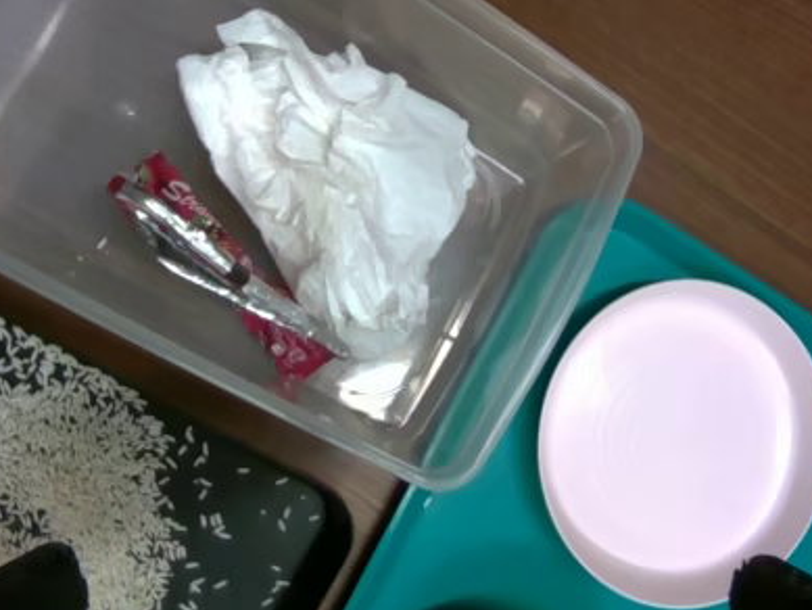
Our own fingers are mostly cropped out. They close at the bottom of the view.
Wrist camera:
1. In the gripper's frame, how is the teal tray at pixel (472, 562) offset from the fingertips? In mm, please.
34 right / 204 down / 214 forward
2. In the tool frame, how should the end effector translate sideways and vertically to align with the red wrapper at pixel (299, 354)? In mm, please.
57 left / 83 down
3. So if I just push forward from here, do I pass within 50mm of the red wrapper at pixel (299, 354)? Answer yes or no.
No.
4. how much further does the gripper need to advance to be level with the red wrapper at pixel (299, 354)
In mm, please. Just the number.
233
